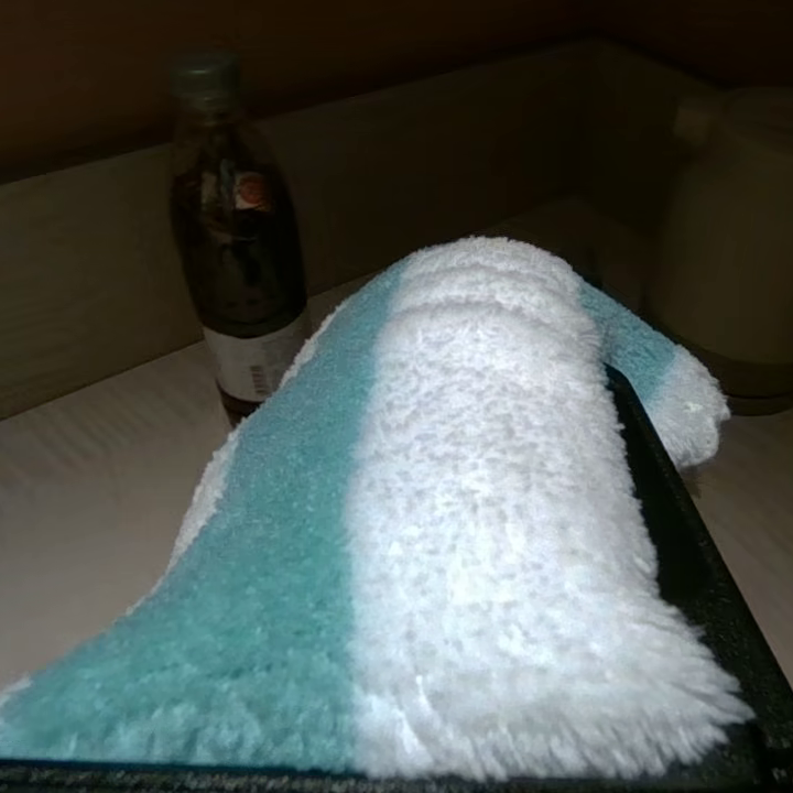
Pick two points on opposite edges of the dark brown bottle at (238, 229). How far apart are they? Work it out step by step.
Actual size ≈ 6.3 cm
Edges: (176, 246), (296, 214)
Size in the image = sqrt((296 - 176)^2 + (246 - 214)^2) = 124 px
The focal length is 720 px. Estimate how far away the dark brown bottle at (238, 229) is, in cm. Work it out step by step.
Distance = focal length * actual size / size in the image = 720 * 6.3 / 124 = 36.6 cm
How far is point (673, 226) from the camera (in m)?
0.471
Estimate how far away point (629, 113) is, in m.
0.628
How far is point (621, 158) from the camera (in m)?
0.655
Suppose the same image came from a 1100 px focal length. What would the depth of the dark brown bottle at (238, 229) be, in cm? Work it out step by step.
Distance = focal length * actual size / size in the image = 1100 * 6.3 / 124 = 55.9 cm
